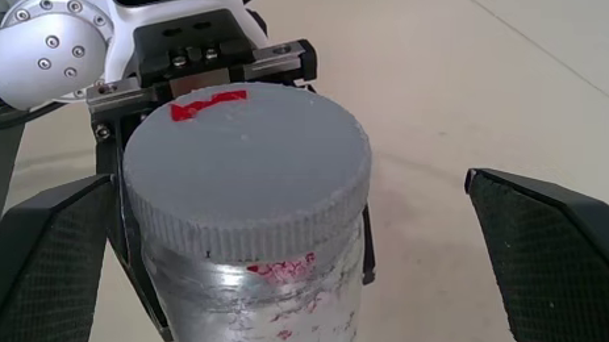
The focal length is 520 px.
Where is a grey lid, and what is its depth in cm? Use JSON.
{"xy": [259, 176], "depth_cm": 8.9}
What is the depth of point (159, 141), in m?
0.10
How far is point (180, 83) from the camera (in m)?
0.16
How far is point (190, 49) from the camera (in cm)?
16.2
